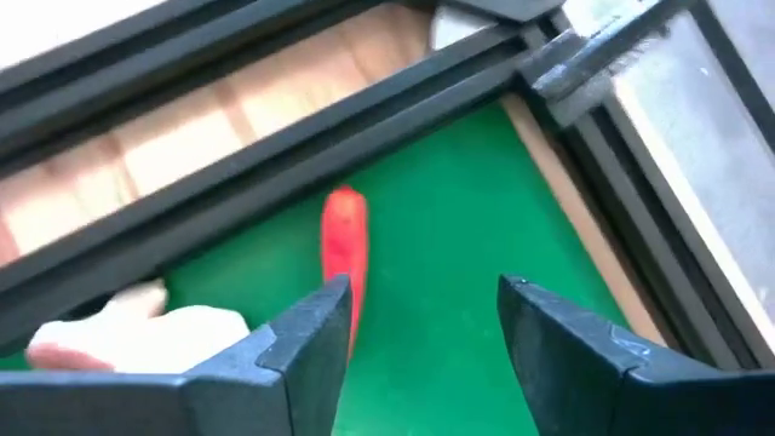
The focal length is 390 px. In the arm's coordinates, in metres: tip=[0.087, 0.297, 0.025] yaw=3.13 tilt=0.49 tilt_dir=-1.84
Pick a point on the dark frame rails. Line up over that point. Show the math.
Dark frame rails: at (362, 109)
Where the gripper would land: (407, 286)
Error right in the picture ≈ -0.018 m
Error up in the picture ≈ 0.058 m
Picture right, in the arm's axes = (cos(yaw), sin(yaw)) = (cos(3.13), sin(3.13)) = (-1.000, 0.012)
Picture up, in the arm's axes = (-sin(yaw), cos(yaw)) = (-0.012, -1.000)
Move = error right × picture right + error up × picture up = -0.018 × (-1.000, 0.012) + 0.058 × (-0.012, -1.000) = (0.017, -0.058) m
New position = tip + move = (0.087, 0.297) + (0.017, -0.058) = (0.104, 0.239) m
Distance to move = √(0.017² + (-0.058)²) = 0.060 m
Lined up before the move (within 0.02 m)? 0.060 ≥ 0.02, so no
